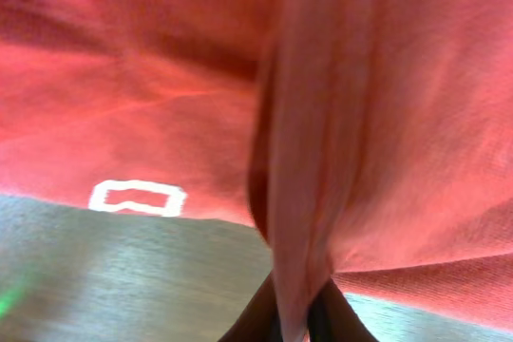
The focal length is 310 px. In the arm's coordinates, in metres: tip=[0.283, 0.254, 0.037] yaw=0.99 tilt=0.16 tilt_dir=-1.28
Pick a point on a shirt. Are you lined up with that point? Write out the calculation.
Shirt: pixel (300, 190)
Where the gripper would land: (304, 222)
Gap right in the picture: about -0.002 m
Gap up in the picture: about 0.013 m
Picture right, in the arm's axes = (cos(yaw), sin(yaw)) = (cos(0.99), sin(0.99)) = (0.549, 0.836)
Picture up, in the arm's axes = (-sin(yaw), cos(yaw)) = (-0.836, 0.549)
Move = gap right * picture right + gap up * picture up = -0.002 * (0.549, 0.836) + 0.013 * (-0.836, 0.549) = (-0.012, 0.005) m
New position = tip + move = (0.283, 0.254) + (-0.012, 0.005) = (0.271, 0.259) m
Distance to move = sqrt((-0.012)^2 + 0.005^2) = 0.013 m
Lined up (within 0.02 m)? 0.013 < 0.02, so yes
